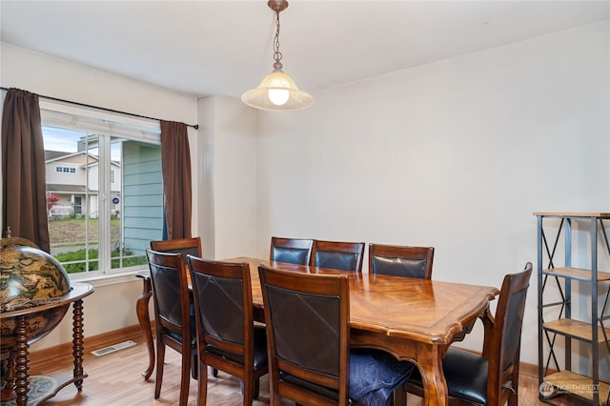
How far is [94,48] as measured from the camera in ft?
9.25

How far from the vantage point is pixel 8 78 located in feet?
9.07

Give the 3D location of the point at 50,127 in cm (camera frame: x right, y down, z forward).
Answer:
(-223, -67, 307)

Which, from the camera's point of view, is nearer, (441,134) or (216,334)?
(216,334)

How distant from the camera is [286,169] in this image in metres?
4.23

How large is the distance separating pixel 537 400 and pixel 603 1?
102 inches

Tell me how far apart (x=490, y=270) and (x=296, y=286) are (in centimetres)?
208

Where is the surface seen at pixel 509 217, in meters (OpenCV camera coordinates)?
(1.62, 0.12, 2.77)

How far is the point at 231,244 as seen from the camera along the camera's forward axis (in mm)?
4203

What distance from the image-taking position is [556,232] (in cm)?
259

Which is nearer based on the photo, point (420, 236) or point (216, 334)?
point (216, 334)

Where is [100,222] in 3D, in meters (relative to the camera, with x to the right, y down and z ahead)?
(-2.02, 0.19, 3.45)

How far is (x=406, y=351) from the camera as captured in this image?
144 centimetres

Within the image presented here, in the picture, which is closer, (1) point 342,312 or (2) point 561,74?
(1) point 342,312

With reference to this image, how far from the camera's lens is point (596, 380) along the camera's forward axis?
2086 millimetres

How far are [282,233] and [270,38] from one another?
7.46ft

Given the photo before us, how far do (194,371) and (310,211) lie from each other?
6.61 ft

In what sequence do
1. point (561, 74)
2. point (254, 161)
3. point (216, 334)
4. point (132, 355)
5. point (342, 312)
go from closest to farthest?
point (342, 312) → point (216, 334) → point (561, 74) → point (132, 355) → point (254, 161)

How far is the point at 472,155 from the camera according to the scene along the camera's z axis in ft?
9.70

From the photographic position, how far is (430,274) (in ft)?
7.70

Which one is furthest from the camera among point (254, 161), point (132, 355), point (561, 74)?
point (254, 161)

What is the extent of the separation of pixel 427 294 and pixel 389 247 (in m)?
0.69

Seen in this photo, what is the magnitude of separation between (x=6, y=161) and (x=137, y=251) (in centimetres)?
146
